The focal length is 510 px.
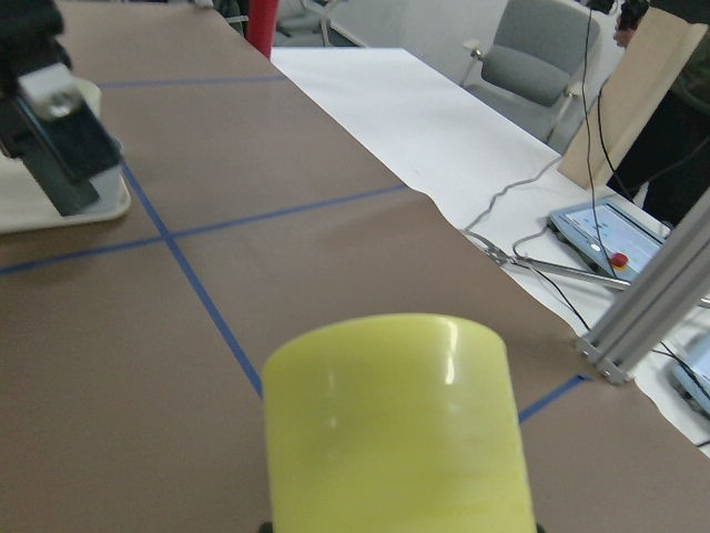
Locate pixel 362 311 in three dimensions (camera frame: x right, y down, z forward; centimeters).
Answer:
(0.7, 5.5, 60.5)

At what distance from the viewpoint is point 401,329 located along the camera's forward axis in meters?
0.123

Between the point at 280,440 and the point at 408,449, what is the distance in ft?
0.107

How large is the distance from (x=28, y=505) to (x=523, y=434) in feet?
1.453

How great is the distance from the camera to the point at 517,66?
2415mm

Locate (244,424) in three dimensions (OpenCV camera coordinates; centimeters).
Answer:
(-10.1, 14.4, 46.3)

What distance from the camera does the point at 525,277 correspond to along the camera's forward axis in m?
0.908

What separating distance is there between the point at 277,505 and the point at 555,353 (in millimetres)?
575

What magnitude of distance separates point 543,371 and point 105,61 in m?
0.880

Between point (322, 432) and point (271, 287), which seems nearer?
point (322, 432)

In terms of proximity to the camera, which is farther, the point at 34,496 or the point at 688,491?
the point at 688,491

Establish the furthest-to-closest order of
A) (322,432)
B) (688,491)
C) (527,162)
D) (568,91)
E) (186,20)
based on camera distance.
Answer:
(568,91), (527,162), (186,20), (688,491), (322,432)

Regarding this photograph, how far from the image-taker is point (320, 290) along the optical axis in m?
0.613

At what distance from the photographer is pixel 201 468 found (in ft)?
1.396

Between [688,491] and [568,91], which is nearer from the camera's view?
[688,491]

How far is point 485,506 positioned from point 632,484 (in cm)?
50.9

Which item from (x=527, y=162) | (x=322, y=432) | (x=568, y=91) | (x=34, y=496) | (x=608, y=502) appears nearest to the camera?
(x=322, y=432)

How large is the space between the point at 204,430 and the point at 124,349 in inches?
4.58

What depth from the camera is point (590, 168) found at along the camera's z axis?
1218 mm

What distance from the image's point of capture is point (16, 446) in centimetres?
40.2

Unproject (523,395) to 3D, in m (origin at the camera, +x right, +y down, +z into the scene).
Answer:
(0.185, 0.145, 0.569)

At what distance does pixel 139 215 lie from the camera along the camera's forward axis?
2.080 feet

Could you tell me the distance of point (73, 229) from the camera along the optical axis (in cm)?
59.0
